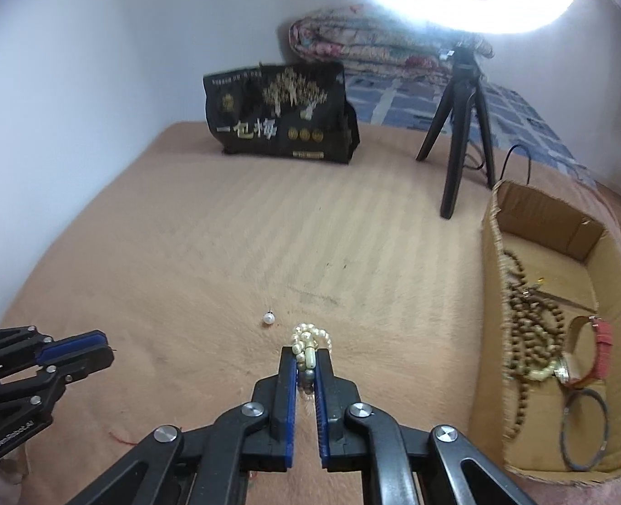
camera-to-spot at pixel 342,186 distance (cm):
34
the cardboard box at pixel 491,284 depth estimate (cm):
18
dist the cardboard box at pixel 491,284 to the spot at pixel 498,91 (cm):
123
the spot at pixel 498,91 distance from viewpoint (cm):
87
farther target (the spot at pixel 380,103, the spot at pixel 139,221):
spot at pixel 380,103
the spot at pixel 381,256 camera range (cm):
26
